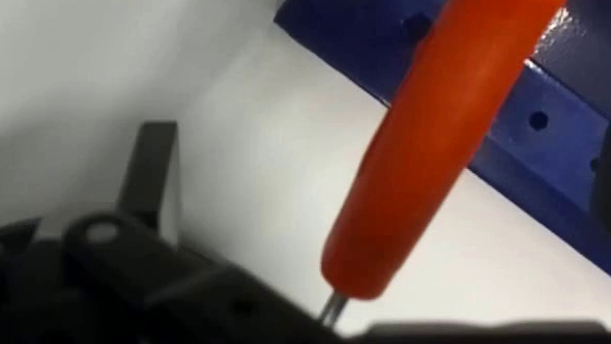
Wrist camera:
**What's the straight distance from the point at (589, 299) over to the point at (195, 213)?
A) 38.0 cm
B) 19.0 cm**
B)

**How far does the camera sit from the point at (581, 67)?
A) 17.7 cm
B) 57.3 cm
C) 31.8 cm
D) 103.3 cm**
C)

**dist the point at (581, 67) to the point at (605, 16)?
A) 0.6 cm
B) 1.1 cm
C) 2.2 cm**
C)

**What's the z-distance of the point at (589, 299) from the camera?
A) 37.0 cm
B) 17.2 cm**
A)

**Distance, the point at (306, 275) to the point at (577, 31)?
A) 15.7 cm
B) 27.2 cm
C) 47.0 cm**
A)

**Distance of the point at (577, 31) from camera < 70 cm?
A) Yes
B) No**
A)

**How far away from the viewer does the point at (195, 213) sit?
A) 12.7 cm
B) 34.1 cm
C) 20.8 cm**
B)

